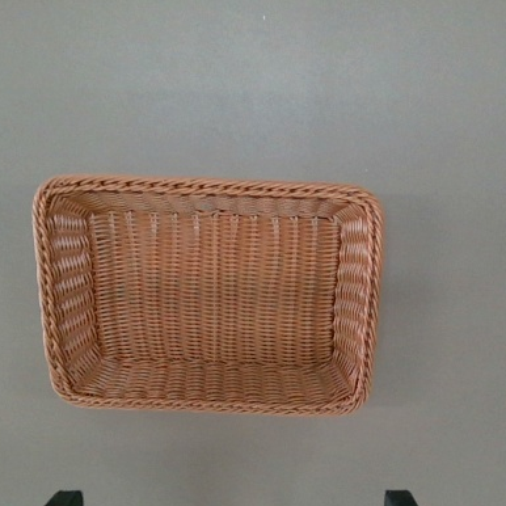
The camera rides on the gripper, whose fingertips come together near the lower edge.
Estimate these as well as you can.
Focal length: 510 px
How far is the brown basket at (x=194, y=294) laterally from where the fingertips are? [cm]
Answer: 7.1cm to the left
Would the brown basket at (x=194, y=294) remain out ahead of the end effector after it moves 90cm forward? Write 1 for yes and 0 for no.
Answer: 0
